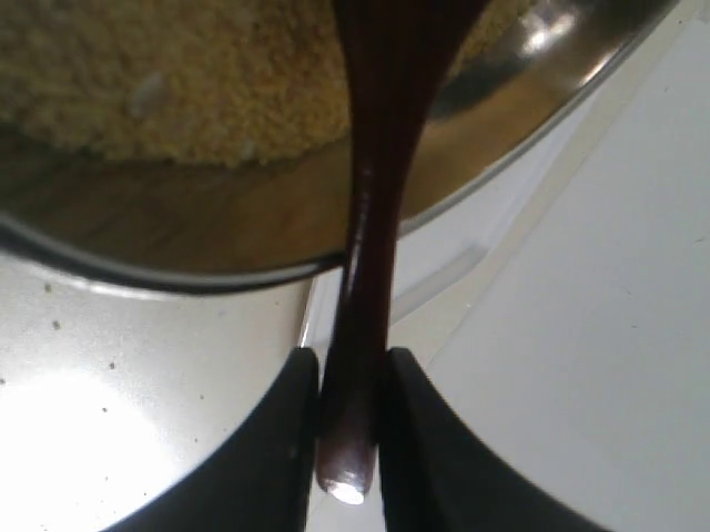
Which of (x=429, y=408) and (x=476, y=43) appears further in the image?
(x=476, y=43)

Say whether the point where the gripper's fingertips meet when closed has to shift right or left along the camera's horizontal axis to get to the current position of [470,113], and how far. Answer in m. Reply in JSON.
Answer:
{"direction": "right", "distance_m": 0.026}

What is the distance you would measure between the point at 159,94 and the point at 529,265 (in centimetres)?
52.3

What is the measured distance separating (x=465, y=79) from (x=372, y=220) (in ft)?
0.14

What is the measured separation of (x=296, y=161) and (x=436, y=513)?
6.3cm

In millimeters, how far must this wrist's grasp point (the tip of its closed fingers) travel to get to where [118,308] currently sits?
98

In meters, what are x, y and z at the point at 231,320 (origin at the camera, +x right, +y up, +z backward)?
(-0.054, -0.034, -0.243)

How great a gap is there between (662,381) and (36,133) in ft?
1.77

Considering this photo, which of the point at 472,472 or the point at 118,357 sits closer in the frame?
the point at 472,472

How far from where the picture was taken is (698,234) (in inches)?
16.37

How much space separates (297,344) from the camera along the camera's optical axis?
0.31m

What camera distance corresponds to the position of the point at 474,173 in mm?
113

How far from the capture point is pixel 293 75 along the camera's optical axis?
88 millimetres

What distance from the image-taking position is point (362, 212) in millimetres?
98

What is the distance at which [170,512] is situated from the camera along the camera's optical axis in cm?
6.1

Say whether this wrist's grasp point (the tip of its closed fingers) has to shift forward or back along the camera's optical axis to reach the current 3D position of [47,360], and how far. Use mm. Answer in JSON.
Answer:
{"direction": "forward", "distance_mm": 56}

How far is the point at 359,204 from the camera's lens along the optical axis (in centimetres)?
9.8

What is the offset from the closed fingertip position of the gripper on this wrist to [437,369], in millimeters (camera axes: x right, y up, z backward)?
(115, -139, -622)

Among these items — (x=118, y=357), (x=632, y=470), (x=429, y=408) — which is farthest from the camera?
(x=632, y=470)

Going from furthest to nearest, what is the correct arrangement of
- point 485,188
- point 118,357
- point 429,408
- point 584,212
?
point 584,212 > point 485,188 > point 118,357 > point 429,408

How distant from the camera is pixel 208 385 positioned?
0.28 m

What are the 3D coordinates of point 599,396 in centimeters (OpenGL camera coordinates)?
(24.3, -15.1, -54.4)

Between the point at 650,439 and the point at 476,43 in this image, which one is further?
the point at 650,439

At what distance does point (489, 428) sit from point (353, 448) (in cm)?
64.7

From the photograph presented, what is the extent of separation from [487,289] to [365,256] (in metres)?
0.53

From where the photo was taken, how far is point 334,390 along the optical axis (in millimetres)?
105

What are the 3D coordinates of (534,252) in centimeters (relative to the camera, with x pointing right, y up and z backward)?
(17.9, -0.9, -54.1)
